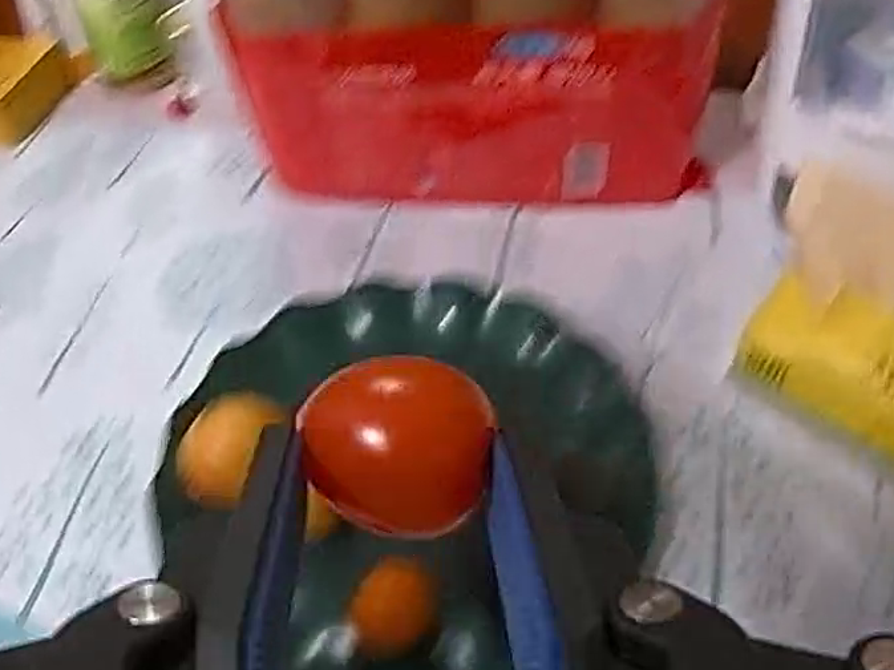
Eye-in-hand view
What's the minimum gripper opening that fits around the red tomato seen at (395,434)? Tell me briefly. 28 mm, roughly.
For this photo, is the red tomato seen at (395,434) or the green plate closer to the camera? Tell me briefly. The red tomato is closer to the camera.
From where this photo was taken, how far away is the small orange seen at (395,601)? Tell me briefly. I'd estimate 306 mm.
